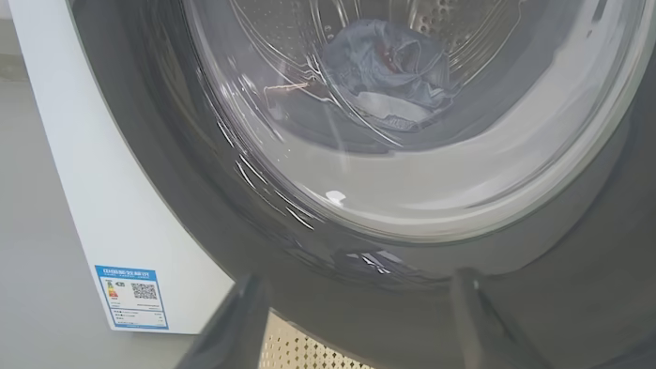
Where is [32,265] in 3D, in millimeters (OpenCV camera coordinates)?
(-448, 125, 728)

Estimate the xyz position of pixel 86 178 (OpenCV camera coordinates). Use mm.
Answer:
(-238, -4, 483)

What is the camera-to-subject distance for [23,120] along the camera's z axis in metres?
1.100

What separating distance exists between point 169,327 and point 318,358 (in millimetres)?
199

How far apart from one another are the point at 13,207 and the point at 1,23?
771 mm

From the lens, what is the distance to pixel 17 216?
2.698 feet

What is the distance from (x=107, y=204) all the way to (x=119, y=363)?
23.1cm

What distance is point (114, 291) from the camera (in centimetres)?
57.0

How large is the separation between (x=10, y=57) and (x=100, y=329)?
0.889 m

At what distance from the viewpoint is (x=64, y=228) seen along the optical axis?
2.614 feet

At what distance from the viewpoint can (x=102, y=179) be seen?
0.482 m

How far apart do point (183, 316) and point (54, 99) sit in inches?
11.57

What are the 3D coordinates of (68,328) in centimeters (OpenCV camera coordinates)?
(-34.9, 19.5, 63.2)

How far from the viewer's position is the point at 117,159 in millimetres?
469

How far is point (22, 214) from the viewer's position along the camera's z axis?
2.710 feet

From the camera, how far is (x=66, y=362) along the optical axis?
0.587m

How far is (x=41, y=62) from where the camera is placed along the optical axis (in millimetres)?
423
